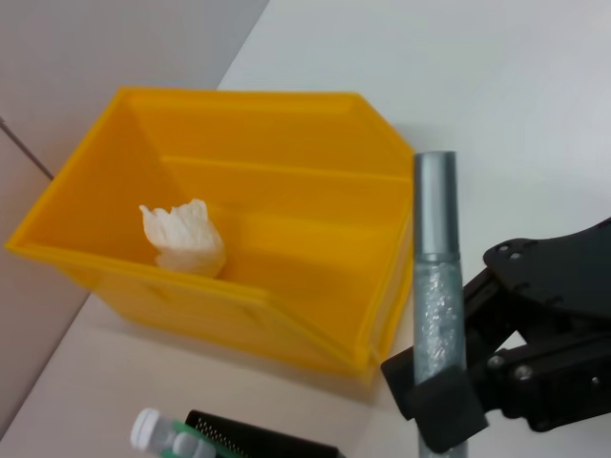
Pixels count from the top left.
Question: What is the depth value of the spot at pixel column 245, row 176?
Answer: 16.6 in

Question: How far is the spot at pixel column 192, row 235 from where the picture was taken?
Answer: 15.7 in

Question: Compare the spot at pixel column 494, row 16 with the spot at pixel column 43, row 202: which one is closer to the camera?
Answer: The spot at pixel column 43, row 202

Question: Based on this photo, what's the distance between the spot at pixel column 331, row 404 and the spot at pixel column 466, row 171?
Answer: 7.6 in

Question: Compute the depth of the spot at pixel column 331, row 404 in camera coordinates.
Answer: 13.9 in

Question: Find the distance between the spot at pixel column 374, row 92 and the camera.
Answer: 20.0 in

Question: I'd like the distance from the camera to the spot at pixel column 466, row 171.
Answer: 16.7 in

